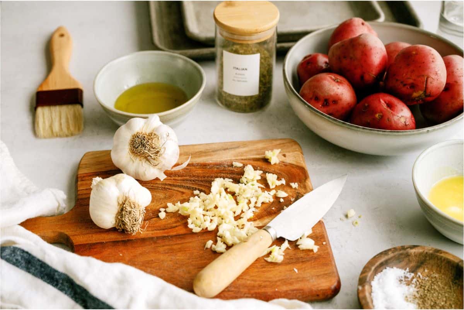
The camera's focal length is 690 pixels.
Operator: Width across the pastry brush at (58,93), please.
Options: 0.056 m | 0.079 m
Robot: 0.056 m
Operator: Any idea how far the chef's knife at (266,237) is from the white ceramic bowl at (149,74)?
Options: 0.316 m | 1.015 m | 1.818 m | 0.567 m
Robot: 0.316 m
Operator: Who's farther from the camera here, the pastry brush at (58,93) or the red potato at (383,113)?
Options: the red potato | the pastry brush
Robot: the pastry brush
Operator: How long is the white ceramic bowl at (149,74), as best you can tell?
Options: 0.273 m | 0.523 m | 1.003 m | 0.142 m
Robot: 0.142 m
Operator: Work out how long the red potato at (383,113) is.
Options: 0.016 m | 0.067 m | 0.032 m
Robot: 0.067 m
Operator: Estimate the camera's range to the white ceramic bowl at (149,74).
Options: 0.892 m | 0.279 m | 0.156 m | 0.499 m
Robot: 0.892 m
